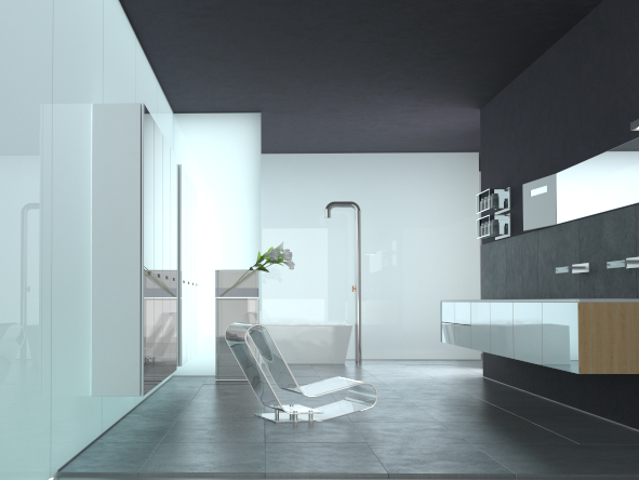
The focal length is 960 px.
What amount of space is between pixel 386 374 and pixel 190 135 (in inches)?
176

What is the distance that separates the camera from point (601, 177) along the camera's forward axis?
892cm

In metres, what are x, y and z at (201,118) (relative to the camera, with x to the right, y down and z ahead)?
(-1.70, -1.75, 13.73)

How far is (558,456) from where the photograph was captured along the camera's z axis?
6732mm

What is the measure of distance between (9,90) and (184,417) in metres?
4.57

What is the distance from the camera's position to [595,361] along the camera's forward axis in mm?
7310

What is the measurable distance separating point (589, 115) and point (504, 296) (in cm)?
364

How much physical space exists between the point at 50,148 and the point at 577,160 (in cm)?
574

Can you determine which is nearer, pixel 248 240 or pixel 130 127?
pixel 130 127

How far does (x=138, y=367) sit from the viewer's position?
7.08 m

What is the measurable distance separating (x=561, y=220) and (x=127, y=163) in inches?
193

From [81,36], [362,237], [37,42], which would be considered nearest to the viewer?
[37,42]

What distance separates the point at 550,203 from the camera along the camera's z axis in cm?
1040

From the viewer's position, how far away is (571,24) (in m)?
9.76

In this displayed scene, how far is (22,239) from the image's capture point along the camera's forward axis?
16.6ft

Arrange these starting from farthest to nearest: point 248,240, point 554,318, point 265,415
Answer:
point 248,240 > point 265,415 > point 554,318

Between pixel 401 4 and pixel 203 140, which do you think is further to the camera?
pixel 203 140

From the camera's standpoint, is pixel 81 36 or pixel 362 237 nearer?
pixel 81 36

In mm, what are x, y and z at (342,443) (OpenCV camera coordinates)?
(168, 1530, 7200)

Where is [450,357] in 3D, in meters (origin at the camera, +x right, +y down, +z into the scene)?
(2.35, 2.12, 17.56)

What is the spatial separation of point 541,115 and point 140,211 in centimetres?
550

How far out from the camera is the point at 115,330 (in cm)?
709

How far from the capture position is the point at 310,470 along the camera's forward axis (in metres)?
6.03
